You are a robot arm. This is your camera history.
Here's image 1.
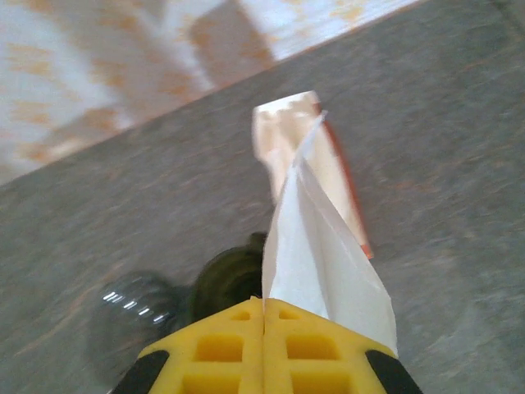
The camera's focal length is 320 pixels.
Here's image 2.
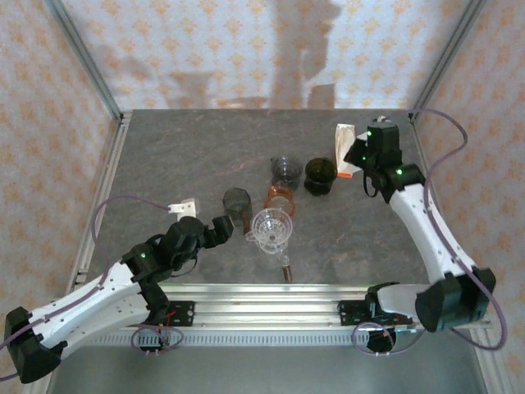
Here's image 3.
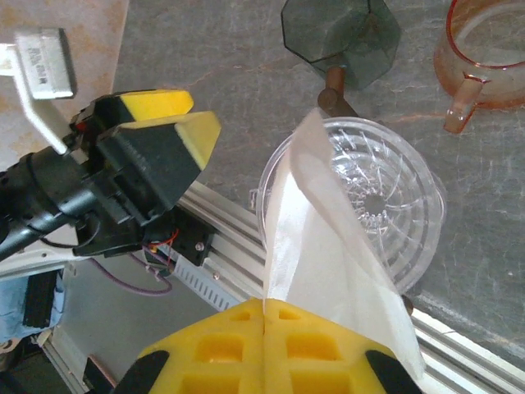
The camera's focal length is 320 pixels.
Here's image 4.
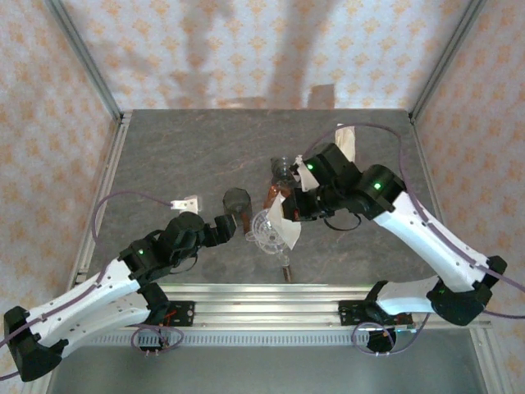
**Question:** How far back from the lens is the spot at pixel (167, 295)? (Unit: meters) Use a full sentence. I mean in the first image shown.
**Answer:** The spot at pixel (167, 295) has a depth from the camera of 0.322 m.

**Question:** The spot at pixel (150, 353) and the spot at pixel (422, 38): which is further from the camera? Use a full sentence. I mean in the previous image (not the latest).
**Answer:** Of the pair the spot at pixel (150, 353) and the spot at pixel (422, 38), the one farther out is the spot at pixel (422, 38).

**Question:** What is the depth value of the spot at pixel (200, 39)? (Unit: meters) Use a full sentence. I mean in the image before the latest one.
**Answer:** By my estimate, the spot at pixel (200, 39) is 0.478 m from the camera.

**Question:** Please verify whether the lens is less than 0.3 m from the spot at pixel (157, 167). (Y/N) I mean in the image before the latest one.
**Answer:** Y

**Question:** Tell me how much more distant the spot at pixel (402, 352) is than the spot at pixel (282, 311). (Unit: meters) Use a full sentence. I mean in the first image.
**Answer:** The camera's distance to the spot at pixel (402, 352) is greater than its distance to the spot at pixel (282, 311) by 0.209 m.

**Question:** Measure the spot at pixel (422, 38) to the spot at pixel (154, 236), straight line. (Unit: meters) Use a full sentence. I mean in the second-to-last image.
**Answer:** Taking depth into account, the spot at pixel (422, 38) and the spot at pixel (154, 236) are 0.423 m apart.

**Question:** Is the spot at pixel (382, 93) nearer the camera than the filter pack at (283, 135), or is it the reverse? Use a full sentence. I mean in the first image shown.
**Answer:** Of the two, the spot at pixel (382, 93) and the filter pack at (283, 135), the one nearest the camera is the filter pack at (283, 135).

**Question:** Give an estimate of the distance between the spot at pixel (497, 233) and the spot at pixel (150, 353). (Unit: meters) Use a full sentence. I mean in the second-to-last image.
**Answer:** The spot at pixel (497, 233) and the spot at pixel (150, 353) are 0.326 m apart.

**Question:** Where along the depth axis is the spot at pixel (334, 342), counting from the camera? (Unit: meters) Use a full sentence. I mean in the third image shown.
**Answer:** The spot at pixel (334, 342) is at a depth of 0.069 m.

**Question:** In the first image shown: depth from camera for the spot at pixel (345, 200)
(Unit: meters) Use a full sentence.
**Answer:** The spot at pixel (345, 200) appears at a camera distance of 0.285 m.

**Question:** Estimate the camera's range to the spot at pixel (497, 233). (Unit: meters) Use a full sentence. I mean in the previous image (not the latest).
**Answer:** The camera is separated from the spot at pixel (497, 233) by 0.290 m.

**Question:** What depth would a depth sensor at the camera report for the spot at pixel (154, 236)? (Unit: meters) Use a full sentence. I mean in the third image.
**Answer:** By my estimate, the spot at pixel (154, 236) is 0.478 m from the camera.

